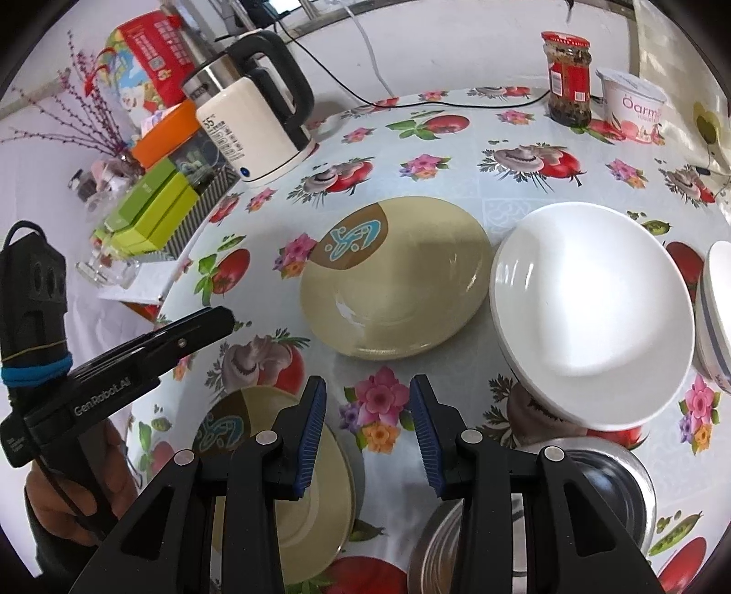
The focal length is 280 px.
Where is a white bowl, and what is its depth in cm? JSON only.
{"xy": [590, 302], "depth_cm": 12.0}
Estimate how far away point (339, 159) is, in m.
0.356
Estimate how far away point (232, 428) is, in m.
0.185
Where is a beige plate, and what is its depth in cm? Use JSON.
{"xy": [399, 275], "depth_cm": 21.6}
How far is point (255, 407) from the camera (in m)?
0.185
